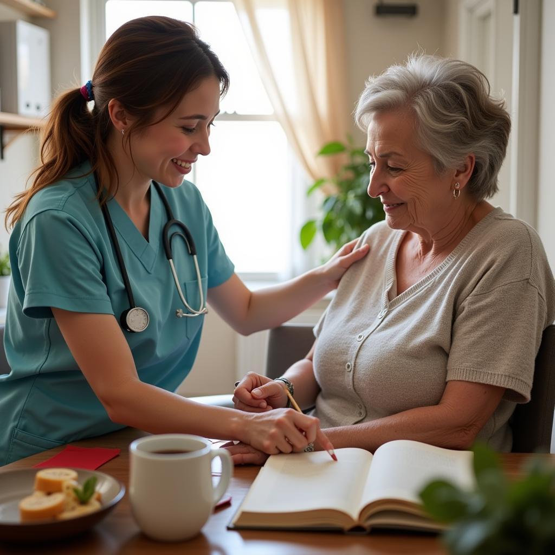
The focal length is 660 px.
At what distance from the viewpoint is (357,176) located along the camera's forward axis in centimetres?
388

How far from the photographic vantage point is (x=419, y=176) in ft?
4.95

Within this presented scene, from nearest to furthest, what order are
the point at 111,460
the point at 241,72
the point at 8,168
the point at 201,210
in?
the point at 111,460 → the point at 201,210 → the point at 8,168 → the point at 241,72

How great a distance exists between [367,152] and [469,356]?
0.58 meters

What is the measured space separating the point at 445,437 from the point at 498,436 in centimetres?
22

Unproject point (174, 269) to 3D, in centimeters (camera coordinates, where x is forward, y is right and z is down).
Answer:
(158, -25, -2)

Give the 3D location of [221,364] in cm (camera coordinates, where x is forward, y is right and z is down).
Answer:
(411, -35, 54)

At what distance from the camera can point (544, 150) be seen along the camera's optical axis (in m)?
2.81

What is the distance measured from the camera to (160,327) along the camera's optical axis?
5.02 ft

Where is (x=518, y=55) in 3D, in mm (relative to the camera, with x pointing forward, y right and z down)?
(2838, 1031, -948)

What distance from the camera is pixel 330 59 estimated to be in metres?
4.11

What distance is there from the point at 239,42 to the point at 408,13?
108cm

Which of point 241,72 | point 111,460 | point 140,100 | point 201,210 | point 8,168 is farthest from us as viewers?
point 241,72

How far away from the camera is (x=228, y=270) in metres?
1.90

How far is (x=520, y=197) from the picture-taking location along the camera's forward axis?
292cm

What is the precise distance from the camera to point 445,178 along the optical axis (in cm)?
150

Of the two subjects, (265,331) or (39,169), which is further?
(265,331)

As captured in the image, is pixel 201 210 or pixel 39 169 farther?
pixel 201 210

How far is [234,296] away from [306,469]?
921 mm

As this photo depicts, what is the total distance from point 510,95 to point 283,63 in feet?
4.95

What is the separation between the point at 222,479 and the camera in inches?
34.4

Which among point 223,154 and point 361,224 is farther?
point 223,154

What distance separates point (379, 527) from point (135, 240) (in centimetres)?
90
